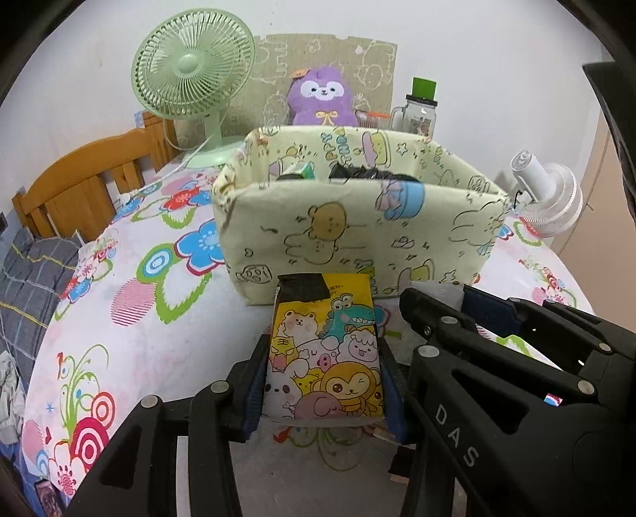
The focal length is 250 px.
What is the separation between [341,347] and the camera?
0.10 meters

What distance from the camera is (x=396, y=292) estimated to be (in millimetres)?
178

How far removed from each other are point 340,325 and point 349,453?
7.9cm

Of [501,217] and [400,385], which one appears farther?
[501,217]

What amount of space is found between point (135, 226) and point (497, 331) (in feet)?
1.29

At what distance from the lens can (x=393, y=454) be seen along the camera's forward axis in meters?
0.11

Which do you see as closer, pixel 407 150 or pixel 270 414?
pixel 270 414

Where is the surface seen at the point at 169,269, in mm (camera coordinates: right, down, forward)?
(-148, -8, 207)

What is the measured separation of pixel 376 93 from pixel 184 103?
44.5 cm

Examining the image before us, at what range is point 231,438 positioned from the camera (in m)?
0.06

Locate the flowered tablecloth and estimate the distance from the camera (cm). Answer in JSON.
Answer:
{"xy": [139, 318], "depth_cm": 16.7}

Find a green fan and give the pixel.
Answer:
[193, 76]

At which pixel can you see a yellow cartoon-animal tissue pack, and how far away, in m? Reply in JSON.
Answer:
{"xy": [324, 358], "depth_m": 0.097}

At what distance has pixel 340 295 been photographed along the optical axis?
0.12m

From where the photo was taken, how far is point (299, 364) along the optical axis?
0.314 feet

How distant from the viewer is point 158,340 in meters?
0.15

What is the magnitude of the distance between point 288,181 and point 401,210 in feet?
0.20

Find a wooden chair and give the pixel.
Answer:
(84, 179)

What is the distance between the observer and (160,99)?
25.3 cm

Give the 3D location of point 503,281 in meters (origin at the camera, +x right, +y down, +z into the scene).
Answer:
(0.193, 0.003, 0.207)

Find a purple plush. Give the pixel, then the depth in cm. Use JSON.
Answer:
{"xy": [322, 98], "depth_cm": 39.3}

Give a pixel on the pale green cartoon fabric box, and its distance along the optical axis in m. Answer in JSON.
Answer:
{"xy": [358, 239], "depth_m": 0.133}

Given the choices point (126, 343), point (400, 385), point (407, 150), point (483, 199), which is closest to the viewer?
point (400, 385)
